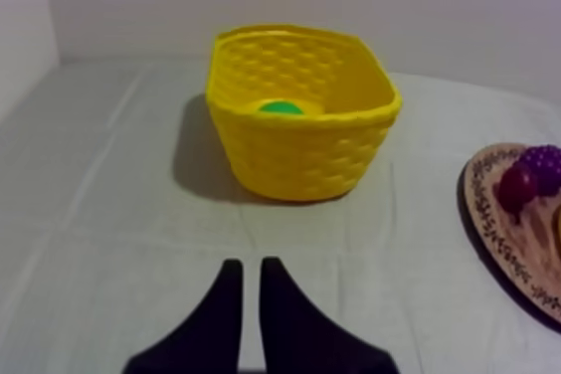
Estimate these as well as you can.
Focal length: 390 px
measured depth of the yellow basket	34 centimetres
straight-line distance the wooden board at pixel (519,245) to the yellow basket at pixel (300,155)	27 centimetres
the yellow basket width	17 centimetres
